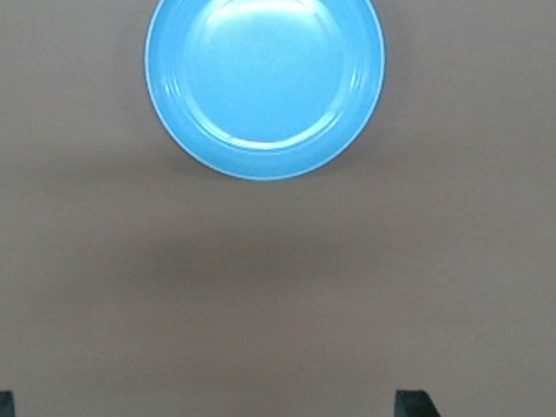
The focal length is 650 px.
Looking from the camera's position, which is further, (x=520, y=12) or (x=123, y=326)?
(x=123, y=326)

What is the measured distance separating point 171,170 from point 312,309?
18.4 cm

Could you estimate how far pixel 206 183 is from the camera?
569mm

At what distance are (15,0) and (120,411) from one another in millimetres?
388

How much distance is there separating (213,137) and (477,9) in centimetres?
25.0

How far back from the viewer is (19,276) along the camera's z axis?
0.580 meters

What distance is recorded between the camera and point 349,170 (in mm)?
575

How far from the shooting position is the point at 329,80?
0.545m

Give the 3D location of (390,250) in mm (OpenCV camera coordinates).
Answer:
(102, 37, 597)

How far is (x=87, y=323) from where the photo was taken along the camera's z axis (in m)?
0.597

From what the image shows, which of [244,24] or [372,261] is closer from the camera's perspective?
[244,24]

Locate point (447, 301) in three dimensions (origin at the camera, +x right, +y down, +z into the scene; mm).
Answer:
(157, 86, 615)

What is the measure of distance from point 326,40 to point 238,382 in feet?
1.076

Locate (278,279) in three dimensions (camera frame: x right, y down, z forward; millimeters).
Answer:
(-1, 65, 598)

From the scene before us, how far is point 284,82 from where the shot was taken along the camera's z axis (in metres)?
0.544

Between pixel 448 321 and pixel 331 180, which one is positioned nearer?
pixel 331 180

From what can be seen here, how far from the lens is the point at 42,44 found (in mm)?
526

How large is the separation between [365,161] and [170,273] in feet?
0.667

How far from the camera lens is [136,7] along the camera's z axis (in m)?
0.523

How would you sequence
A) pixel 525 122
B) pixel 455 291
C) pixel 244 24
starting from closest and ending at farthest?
1. pixel 244 24
2. pixel 525 122
3. pixel 455 291

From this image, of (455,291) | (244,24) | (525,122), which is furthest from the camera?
(455,291)

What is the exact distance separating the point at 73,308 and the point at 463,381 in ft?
1.236

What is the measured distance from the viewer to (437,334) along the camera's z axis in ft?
2.046
